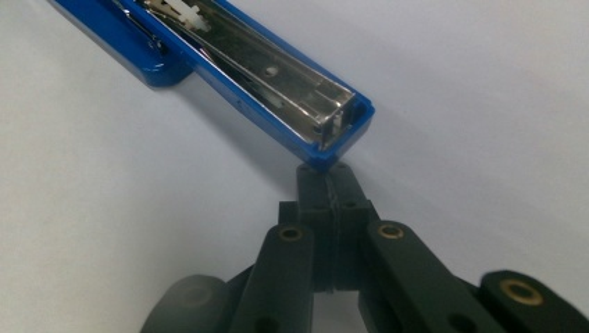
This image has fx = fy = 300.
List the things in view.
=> stapler, robot gripper, white surface
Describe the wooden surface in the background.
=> The background surface doesn't look wooden; it is plain, smooth and whitish.
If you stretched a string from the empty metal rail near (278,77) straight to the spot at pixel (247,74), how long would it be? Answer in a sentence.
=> They're about 0.4 in apart.
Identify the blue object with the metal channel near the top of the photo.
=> It is an opened stapler.
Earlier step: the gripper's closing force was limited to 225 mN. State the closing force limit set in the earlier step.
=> 225 mN
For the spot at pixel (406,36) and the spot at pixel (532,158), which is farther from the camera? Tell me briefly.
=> the spot at pixel (406,36)
